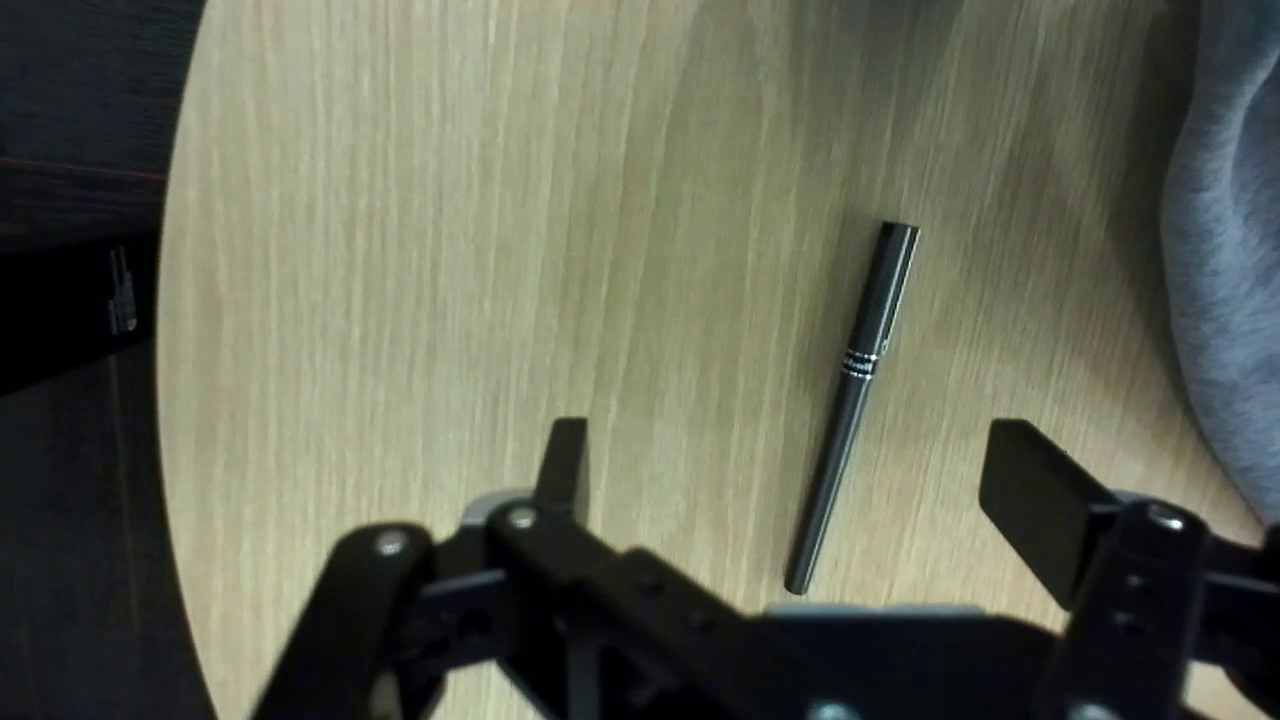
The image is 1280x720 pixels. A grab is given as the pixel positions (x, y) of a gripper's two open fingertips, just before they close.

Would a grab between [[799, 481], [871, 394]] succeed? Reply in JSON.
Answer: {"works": false, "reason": "too_narrow"}

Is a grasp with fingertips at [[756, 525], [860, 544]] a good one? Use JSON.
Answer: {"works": false, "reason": "off_balance"}

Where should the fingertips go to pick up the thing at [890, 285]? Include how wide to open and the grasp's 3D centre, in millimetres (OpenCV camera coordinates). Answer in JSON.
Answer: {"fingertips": [[795, 406], [886, 424]], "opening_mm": 32, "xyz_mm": [67, 18, 251]}

